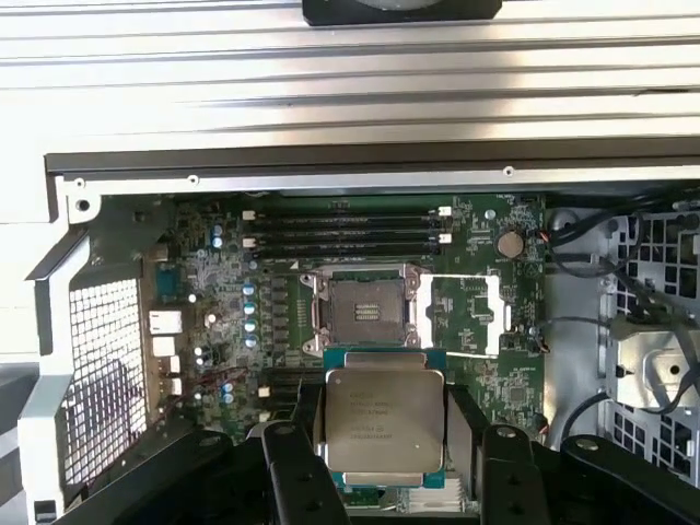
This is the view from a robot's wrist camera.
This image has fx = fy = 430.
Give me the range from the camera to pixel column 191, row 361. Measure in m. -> Approximately 0.341 metres.
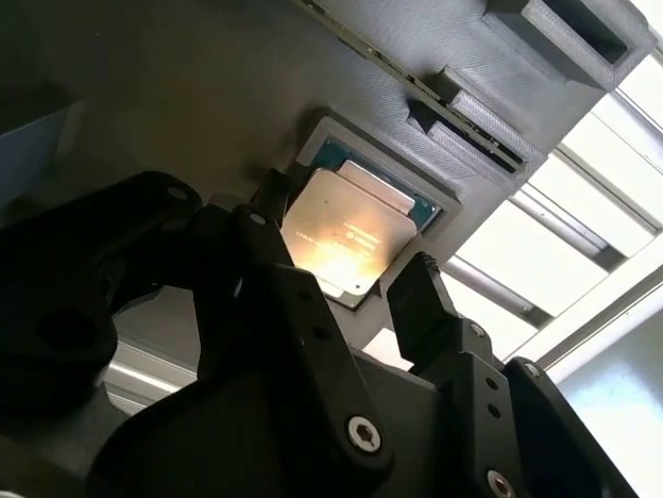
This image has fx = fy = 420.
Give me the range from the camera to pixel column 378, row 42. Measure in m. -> Approximately 0.128 metres.
